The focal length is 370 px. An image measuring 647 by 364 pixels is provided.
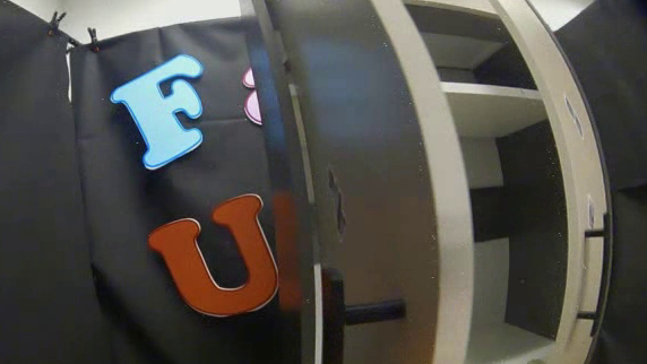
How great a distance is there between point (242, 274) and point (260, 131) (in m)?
0.435

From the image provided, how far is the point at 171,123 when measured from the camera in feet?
3.062

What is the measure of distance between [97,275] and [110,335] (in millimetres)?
200

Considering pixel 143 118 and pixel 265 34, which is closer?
pixel 265 34

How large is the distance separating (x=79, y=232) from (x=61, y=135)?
0.305 metres

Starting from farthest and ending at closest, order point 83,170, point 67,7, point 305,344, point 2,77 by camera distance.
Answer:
point 67,7 > point 83,170 > point 2,77 > point 305,344

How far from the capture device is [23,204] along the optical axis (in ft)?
1.906

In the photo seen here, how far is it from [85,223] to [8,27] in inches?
25.39

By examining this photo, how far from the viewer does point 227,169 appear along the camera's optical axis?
3.104 ft

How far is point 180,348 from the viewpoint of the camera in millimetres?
833

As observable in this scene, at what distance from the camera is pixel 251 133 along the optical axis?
3.208 feet

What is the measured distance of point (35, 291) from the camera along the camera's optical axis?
56.1 centimetres

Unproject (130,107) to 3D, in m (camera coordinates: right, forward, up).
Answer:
(-0.519, 0.911, 0.254)

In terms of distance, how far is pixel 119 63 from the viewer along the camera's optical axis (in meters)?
0.927

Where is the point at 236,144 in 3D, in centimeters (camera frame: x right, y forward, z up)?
(-22.8, 96.4, 11.6)

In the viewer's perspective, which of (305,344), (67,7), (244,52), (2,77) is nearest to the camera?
(305,344)

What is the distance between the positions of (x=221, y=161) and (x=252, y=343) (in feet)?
1.851

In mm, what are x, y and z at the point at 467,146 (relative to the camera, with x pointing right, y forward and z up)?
(318, 732, 92)

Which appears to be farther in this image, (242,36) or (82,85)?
(242,36)

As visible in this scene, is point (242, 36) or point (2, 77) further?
point (242, 36)

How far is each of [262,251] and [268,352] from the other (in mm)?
319

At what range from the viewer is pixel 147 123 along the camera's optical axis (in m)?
0.917

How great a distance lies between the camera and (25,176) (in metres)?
0.602
